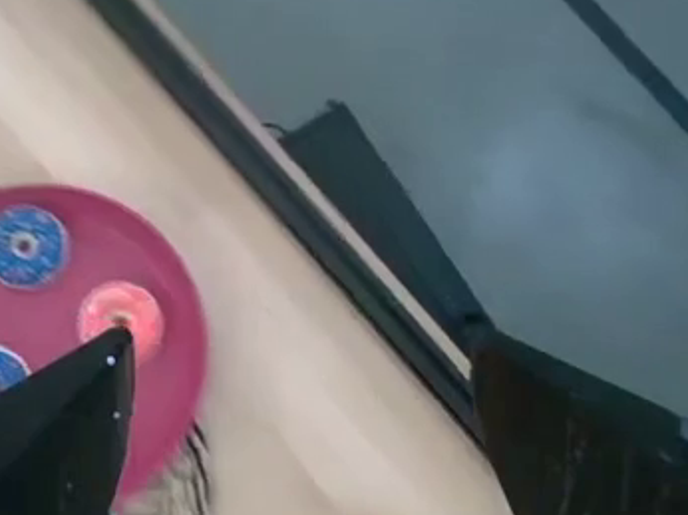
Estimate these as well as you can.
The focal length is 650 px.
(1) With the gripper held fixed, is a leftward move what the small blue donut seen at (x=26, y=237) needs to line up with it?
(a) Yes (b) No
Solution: b
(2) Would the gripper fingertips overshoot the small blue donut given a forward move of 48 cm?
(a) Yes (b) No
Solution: a
